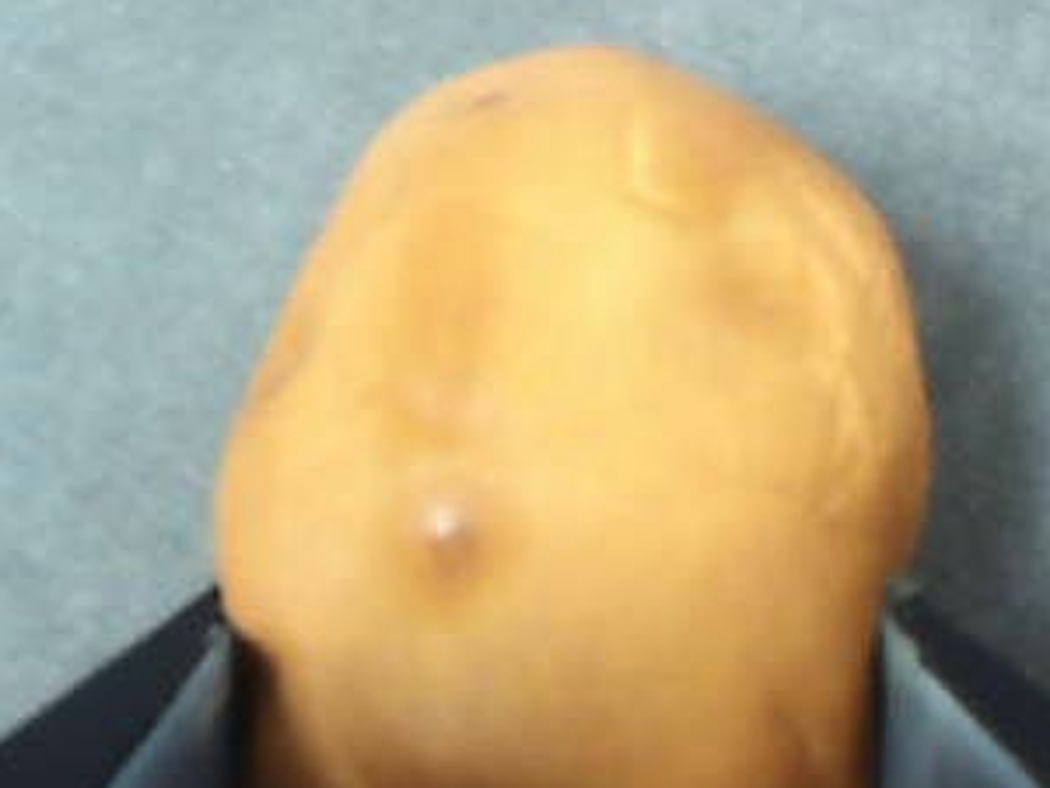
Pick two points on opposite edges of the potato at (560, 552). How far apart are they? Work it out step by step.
True size ≈ 5.1 cm
Edges: (219, 500), (880, 601)
Apparent size = sqrt((880 - 219)^2 + (601 - 500)^2) = 669 px
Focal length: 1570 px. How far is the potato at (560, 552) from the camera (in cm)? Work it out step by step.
Distance from the camera = focal length * true size / apparent size = 1570 * 5.1 / 669 = 12.0 cm
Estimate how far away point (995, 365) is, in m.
0.179
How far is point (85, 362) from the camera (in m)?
0.202
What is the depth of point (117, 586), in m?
0.184
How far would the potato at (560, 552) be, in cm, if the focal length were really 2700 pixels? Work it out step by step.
Distance from the camera = focal length * true size / apparent size = 2700 * 5.1 / 669 = 20.6 cm
